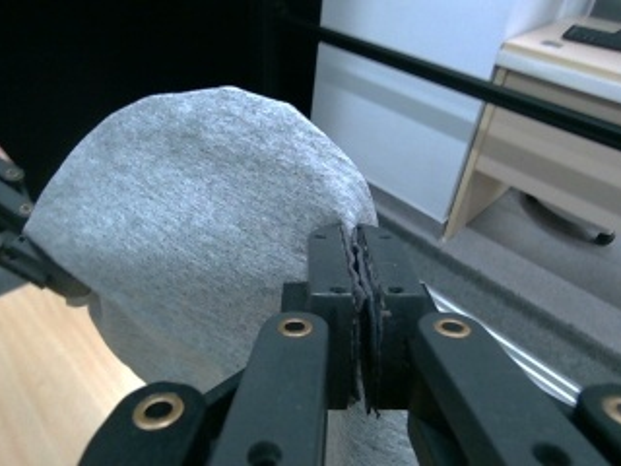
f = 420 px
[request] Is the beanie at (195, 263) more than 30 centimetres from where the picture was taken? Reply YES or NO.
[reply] NO
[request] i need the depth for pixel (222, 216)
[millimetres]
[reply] around 148 millimetres
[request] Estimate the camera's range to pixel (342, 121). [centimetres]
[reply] around 174.6 centimetres
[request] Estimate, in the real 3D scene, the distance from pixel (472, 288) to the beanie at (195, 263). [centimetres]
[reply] around 142.2 centimetres
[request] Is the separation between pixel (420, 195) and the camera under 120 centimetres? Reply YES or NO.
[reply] NO
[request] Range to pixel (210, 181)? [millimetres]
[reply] around 152 millimetres
